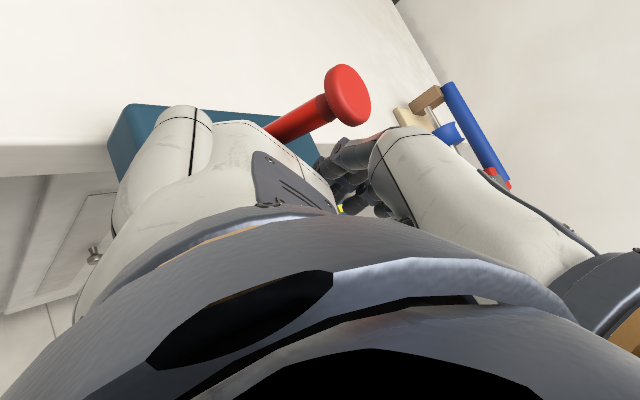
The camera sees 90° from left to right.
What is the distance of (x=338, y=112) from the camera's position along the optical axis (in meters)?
0.196

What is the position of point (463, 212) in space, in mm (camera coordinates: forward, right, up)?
(84, 37, -3)

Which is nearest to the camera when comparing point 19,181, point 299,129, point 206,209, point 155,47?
point 206,209

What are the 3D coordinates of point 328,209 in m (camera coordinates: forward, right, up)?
(0.102, 0.003, -0.003)

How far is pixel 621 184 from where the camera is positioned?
37.21 inches

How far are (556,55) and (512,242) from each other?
1.237 meters

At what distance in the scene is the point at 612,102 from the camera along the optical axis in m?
0.933

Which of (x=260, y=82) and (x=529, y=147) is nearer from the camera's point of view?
(x=260, y=82)

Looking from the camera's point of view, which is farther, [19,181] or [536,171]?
[536,171]

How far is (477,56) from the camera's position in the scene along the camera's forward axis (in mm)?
1128

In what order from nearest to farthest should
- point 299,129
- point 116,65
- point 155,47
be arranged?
1. point 299,129
2. point 116,65
3. point 155,47

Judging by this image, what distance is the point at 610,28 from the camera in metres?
0.914

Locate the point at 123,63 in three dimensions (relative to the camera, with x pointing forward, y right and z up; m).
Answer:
(0.286, -0.174, 0.121)

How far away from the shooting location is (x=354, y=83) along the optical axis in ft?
0.676

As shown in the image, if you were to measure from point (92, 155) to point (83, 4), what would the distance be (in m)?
0.145

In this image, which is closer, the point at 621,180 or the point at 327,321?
the point at 327,321

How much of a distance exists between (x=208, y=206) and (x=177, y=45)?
35.0 cm

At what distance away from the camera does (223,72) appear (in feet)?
1.227

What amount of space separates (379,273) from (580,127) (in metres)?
1.266

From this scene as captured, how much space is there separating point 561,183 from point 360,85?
1108mm

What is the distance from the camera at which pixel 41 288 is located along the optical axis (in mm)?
665

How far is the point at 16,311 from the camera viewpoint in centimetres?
75.8

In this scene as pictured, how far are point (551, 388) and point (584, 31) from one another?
1308 millimetres
